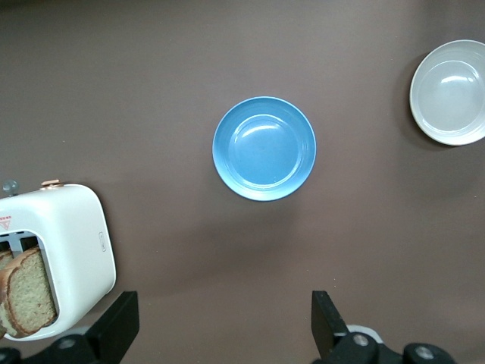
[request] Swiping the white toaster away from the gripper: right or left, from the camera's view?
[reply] left
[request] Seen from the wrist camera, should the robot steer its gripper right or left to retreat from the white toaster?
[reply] right
